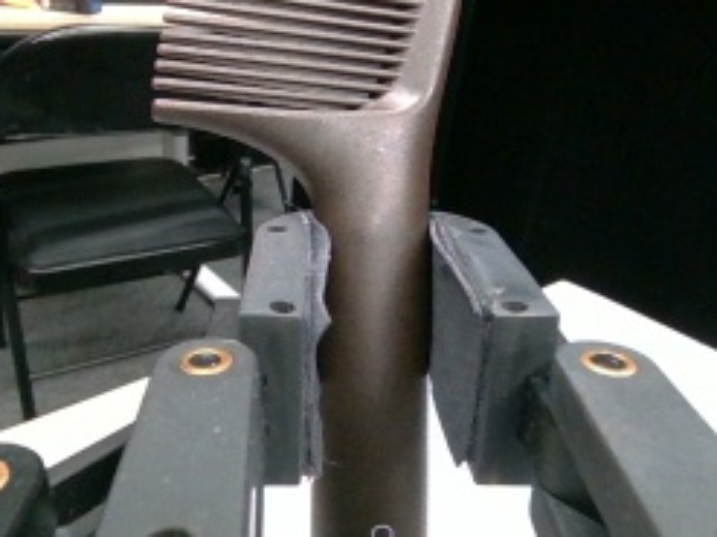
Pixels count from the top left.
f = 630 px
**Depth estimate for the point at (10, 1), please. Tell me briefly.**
Along the camera's viewing axis, the point at (10, 1) is 102.3 centimeters out.

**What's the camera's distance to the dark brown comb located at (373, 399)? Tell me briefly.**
The distance between the lens and the dark brown comb located at (373, 399) is 10.1 centimeters.

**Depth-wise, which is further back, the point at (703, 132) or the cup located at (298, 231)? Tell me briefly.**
This photo doesn't show any cup.

